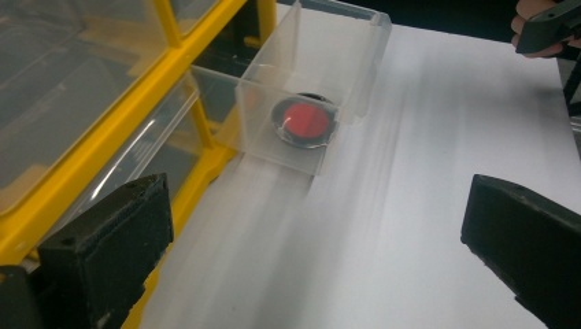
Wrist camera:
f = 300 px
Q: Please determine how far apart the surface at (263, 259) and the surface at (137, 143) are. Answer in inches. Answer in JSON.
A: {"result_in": 4.9}
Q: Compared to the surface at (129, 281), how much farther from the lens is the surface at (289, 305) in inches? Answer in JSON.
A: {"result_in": 5.6}
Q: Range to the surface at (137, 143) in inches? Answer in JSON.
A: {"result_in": 6.1}
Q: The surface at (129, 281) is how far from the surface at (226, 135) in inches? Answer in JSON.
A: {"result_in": 7.0}
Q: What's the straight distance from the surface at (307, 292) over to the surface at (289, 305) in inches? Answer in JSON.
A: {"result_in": 0.6}
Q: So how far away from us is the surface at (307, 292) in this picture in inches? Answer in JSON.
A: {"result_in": 8.3}
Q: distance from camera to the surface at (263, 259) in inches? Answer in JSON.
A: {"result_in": 8.8}
